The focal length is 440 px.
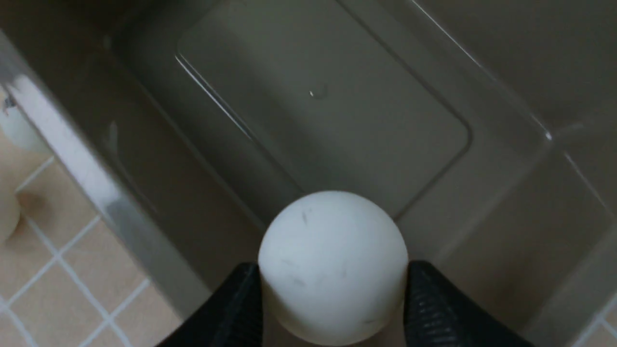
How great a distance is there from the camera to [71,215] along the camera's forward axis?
0.837 feet

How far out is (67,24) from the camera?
0.822 ft

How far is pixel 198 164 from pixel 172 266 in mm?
104

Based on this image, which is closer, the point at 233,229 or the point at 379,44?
the point at 233,229

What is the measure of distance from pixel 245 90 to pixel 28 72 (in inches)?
4.56

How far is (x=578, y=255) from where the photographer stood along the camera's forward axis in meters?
0.17

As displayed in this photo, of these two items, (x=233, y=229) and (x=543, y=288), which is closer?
(x=543, y=288)

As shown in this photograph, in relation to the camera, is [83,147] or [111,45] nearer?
[83,147]

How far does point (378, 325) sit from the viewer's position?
104mm

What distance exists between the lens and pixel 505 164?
0.836ft

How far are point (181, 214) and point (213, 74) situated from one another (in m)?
0.12

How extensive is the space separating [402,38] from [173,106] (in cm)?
14.6

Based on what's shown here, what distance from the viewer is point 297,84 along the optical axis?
0.874ft

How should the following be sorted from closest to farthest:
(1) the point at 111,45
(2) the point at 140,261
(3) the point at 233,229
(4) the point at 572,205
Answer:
(2) the point at 140,261 < (3) the point at 233,229 < (4) the point at 572,205 < (1) the point at 111,45

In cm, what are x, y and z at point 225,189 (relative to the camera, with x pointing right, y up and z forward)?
(-5.4, -0.5, 25.4)

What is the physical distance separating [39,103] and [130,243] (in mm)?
68

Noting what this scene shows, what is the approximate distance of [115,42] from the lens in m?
0.28

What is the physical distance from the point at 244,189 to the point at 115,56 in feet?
0.39

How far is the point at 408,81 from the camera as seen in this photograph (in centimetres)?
26.5

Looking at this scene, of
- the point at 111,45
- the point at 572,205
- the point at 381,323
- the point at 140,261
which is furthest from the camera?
the point at 111,45

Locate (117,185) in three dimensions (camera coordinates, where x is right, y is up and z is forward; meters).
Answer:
(-0.075, -0.002, 0.166)

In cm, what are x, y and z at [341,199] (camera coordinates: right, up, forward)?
(0.6, -0.5, 10.8)

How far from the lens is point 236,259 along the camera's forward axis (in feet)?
0.64
